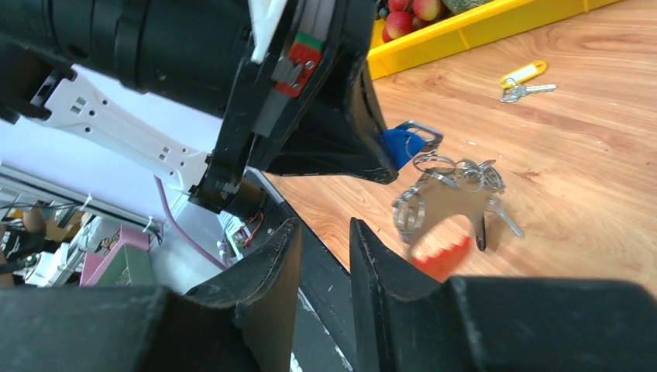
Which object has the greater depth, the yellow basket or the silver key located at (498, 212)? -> yellow basket
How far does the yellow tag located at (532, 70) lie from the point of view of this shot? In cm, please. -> 36.9
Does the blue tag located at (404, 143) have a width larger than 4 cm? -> No
